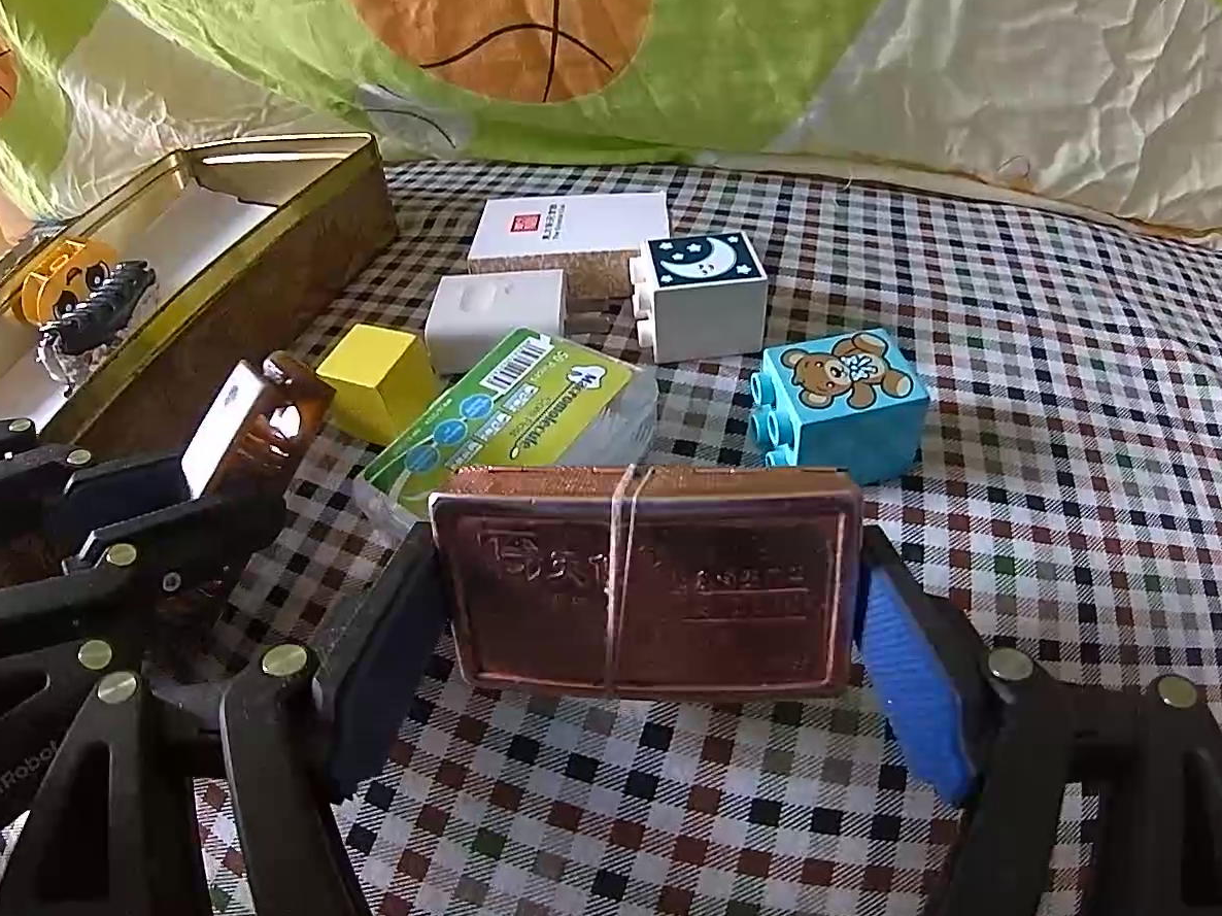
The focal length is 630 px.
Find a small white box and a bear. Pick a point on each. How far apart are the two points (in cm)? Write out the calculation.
Small white box: at (473, 309), depth ≈ 20.9 cm
Bear: at (851, 369), depth ≈ 16.4 cm
Offset across the image ≈ 11.5 cm
Depth offset = 20.9 - 16.4 = 4.5 cm
Distance = √(offset across the image² + depth offset²) = √(11.5² + 4.5²) = 12.3 cm
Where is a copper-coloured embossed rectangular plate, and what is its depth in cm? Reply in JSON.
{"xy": [725, 598], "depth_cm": 9.9}
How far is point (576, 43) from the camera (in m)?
0.256
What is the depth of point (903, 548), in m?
0.154
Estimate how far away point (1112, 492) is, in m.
0.159
